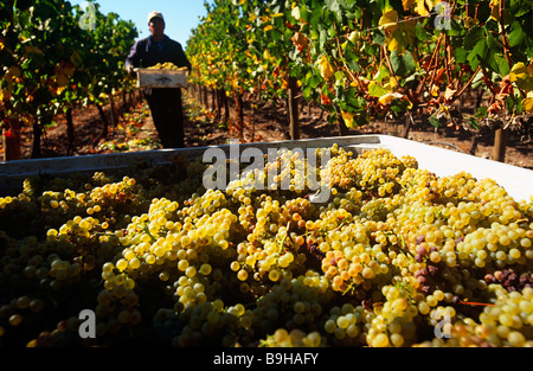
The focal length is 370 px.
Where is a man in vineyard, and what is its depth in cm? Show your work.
Location: (161, 96)
Opposite edges: (151, 13), (173, 147)
Size in the image = sqrt((173 - 151)**2 + (147 - 13)**2) = 136 px
Real size ~ 132.8 cm
Distance from the camera = focal length * real size / size in the image = 370 * 132.8 / 136 = 361.3 cm
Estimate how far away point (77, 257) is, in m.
1.34
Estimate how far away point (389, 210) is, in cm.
159.0
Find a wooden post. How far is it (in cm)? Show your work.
Location: (294, 109)
Opposite edges: (293, 77), (294, 139)
Size in the image = sqrt((294 - 293)**2 + (139 - 77)**2) = 62 px
Real size ~ 60.0 cm
Distance from the camera = focal length * real size / size in the image = 370 * 60.0 / 62 = 358.1 cm
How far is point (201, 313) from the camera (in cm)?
116.6
